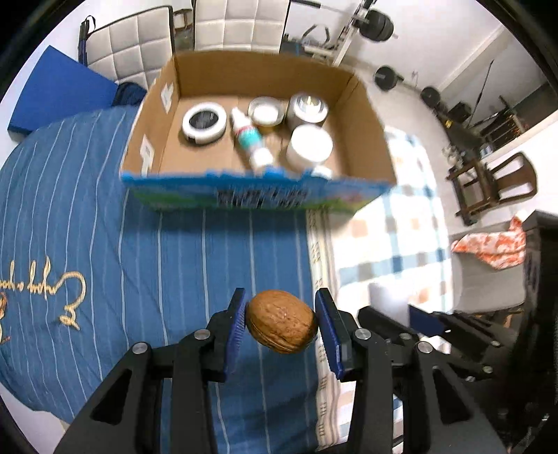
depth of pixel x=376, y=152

Roughly 29.6 centimetres from the viewpoint.

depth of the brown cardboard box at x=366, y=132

Roughly 31.2 centimetres from the viewpoint.

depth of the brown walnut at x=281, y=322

Roughly 9.7 centimetres from the viewpoint.

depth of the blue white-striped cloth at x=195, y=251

Roughly 29.9 centimetres from the viewpoint.

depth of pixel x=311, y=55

Roughly 148.1 centimetres from the viewpoint.

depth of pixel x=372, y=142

Roughly 30.3 centimetres from the viewpoint.

